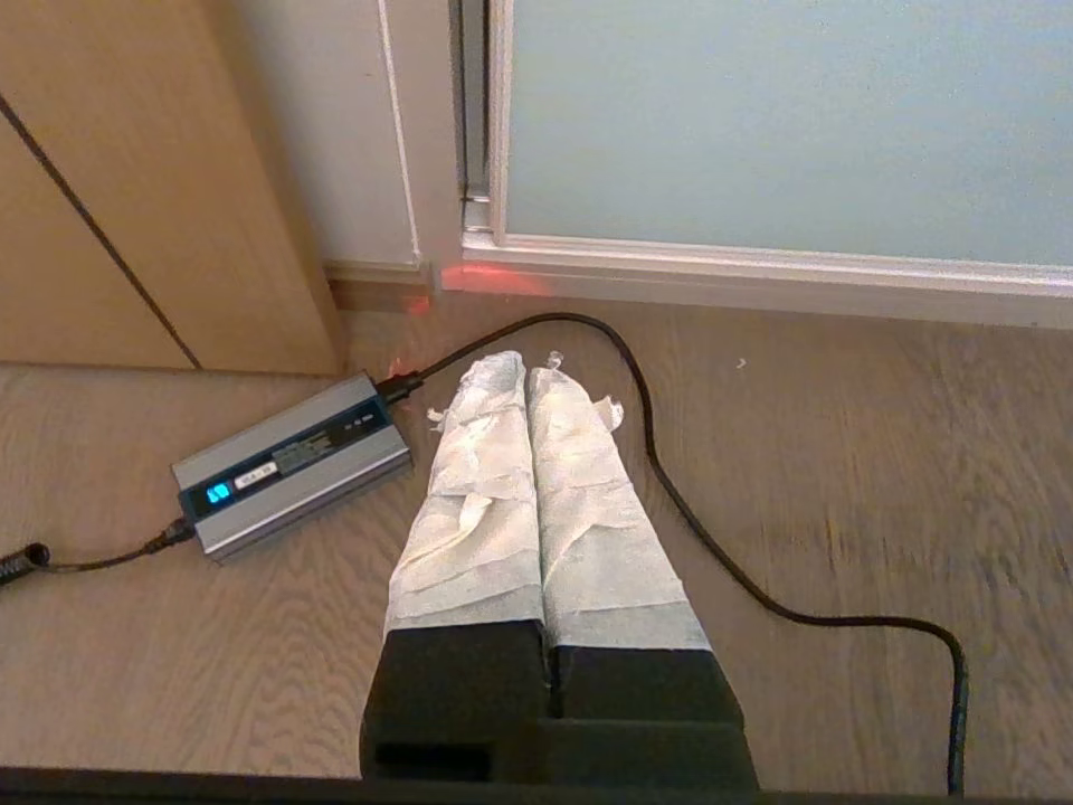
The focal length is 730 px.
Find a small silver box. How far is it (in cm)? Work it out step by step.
Location: (320, 451)
Endpoints: (186, 518), (391, 417)
Size in the image = √((391 − 186)² + (518 − 417)²) = 229 px
Physical size ≈ 22.9 cm
Depth = focal length × physical size / size in the image = 730 × 22.9 / 229 = 73.0 cm
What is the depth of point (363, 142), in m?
0.67
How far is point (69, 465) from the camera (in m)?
0.82
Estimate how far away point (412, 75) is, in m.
0.60
